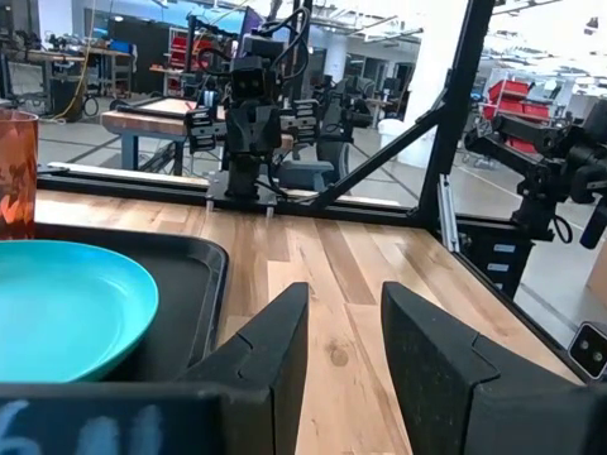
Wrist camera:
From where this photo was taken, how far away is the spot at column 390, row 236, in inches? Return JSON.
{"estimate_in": 29.1}

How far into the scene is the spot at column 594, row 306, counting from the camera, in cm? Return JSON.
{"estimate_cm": 277.4}

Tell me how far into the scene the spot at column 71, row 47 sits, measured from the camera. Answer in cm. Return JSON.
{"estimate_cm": 483.5}

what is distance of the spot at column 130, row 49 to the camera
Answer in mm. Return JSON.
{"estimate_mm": 4932}

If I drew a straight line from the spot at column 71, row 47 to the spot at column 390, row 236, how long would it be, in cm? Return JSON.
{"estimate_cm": 543.4}

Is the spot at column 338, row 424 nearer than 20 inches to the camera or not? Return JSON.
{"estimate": true}

